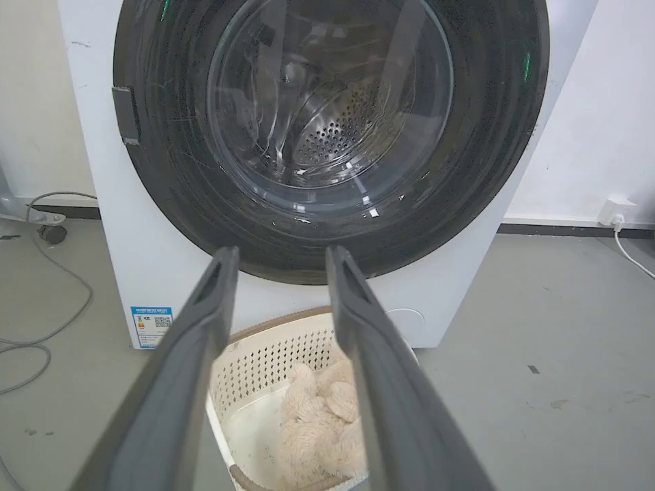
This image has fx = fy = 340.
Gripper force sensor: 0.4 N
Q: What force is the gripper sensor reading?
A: The gripper force sensor reads 0.4 N.
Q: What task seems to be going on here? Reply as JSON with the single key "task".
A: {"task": "handling laundry at a washing machine"}
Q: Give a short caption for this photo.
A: Gripper facing a front-loading washing machine
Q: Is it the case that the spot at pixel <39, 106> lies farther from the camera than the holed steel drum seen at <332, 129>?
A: yes
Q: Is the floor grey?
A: Yes, it's grey.
